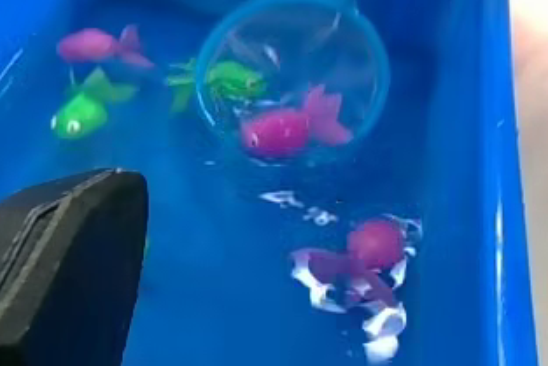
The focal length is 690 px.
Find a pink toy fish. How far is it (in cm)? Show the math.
Position in the image: (88, 46)
Edge pixels: (60, 41), (141, 46)
Size in the image = √((141 - 60)² + (46 - 41)²) = 81 px
Real size ≈ 3.3 cm
Distance from the camera = focal length · real size / size in the image = 690 · 3.3 / 81 = 28.1 cm
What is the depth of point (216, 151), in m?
0.257
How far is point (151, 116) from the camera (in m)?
0.268
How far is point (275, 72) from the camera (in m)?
0.271
